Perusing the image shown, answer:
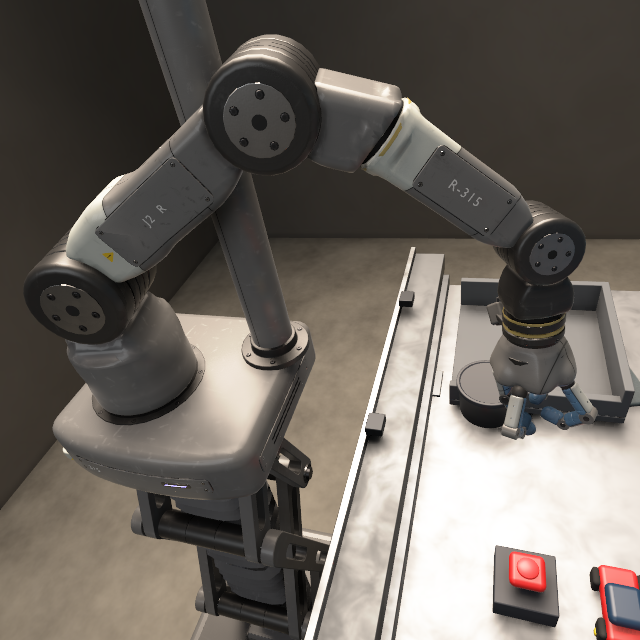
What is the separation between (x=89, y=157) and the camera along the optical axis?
217.5 centimetres

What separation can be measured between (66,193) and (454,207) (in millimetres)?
2086

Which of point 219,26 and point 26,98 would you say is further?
point 219,26

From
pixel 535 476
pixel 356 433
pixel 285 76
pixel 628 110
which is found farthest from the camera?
pixel 628 110

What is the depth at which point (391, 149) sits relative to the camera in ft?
1.254

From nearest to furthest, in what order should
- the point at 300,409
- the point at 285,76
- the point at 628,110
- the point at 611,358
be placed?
the point at 285,76 → the point at 611,358 → the point at 300,409 → the point at 628,110

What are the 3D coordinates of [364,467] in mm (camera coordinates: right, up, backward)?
(74, -244, -808)

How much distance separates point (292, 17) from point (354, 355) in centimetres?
160.5

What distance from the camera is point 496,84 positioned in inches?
87.87

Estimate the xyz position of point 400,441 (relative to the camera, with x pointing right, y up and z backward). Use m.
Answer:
(0.138, -0.208, -0.835)

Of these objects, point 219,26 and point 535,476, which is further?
point 219,26

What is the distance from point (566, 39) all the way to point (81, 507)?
2.692 meters

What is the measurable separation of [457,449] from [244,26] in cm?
231.3

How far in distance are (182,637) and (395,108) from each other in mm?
1568

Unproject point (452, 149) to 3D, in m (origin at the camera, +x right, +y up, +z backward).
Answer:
(0.106, 0.136, -0.390)

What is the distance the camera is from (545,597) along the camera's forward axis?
64.8 cm

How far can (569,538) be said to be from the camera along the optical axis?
74.1cm

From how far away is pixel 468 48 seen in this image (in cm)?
217.1

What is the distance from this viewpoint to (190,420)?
1.849ft

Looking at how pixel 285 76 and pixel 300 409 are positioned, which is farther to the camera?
pixel 300 409

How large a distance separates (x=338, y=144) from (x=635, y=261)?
98.72 inches

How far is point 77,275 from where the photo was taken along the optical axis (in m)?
0.465

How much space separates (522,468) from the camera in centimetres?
84.1
